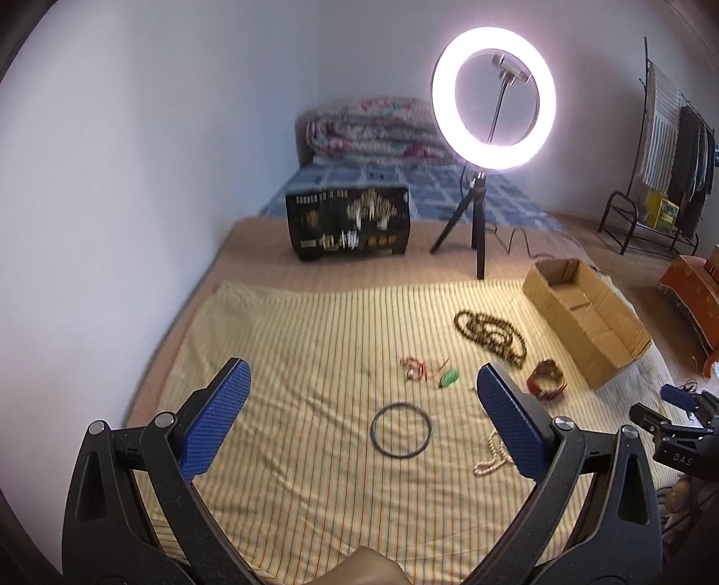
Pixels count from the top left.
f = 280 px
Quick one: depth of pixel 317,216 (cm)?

Around 50.0 cm

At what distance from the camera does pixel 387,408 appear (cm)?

Around 30.8 cm

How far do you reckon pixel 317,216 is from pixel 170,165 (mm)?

Around 293 mm

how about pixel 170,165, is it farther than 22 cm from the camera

Yes

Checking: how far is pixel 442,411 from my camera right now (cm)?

Around 30.1 cm

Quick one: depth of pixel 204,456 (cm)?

Around 6.6 cm

